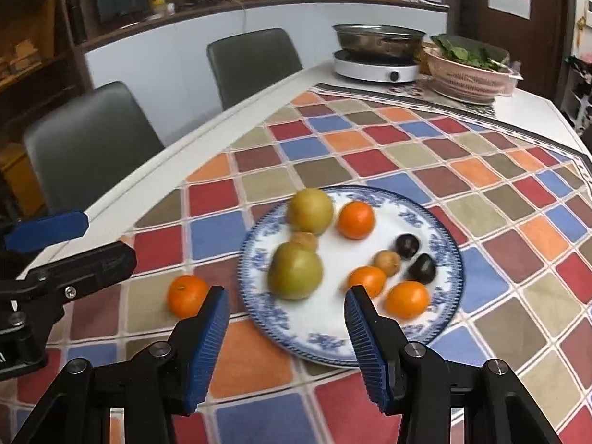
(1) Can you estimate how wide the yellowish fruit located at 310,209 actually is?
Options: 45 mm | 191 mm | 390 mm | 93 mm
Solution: 45 mm
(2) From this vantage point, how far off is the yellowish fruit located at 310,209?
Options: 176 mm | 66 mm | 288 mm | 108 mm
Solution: 288 mm
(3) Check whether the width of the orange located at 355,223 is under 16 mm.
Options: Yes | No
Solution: No
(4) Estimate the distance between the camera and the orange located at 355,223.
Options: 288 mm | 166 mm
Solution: 288 mm
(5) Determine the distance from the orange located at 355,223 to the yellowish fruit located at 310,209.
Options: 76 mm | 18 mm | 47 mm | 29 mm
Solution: 47 mm
